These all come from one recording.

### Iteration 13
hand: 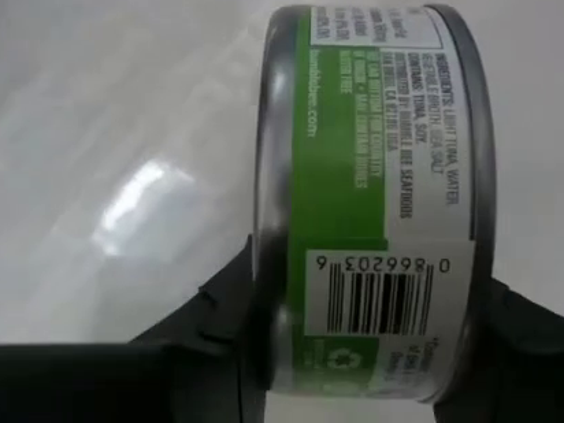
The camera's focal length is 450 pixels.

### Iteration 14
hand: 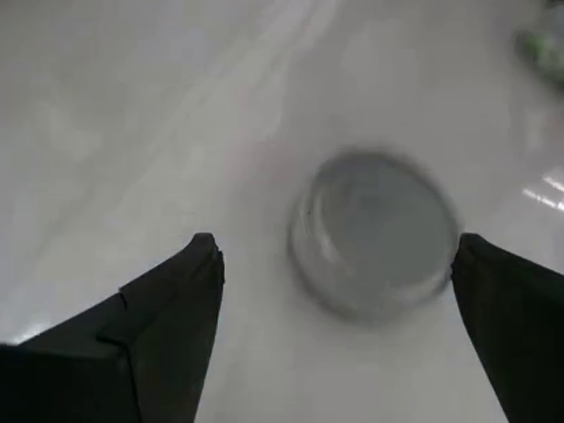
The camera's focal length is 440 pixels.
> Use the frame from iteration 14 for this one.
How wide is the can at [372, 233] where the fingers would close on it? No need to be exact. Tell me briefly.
I'd estimate 0.10 m.
